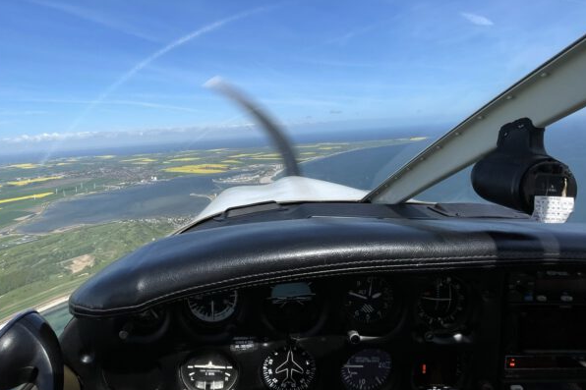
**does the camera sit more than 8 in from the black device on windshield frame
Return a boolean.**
True

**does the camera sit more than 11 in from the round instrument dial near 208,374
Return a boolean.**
True

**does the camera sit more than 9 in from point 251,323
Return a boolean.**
True

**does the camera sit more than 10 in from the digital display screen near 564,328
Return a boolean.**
True

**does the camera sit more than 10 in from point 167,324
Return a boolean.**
True

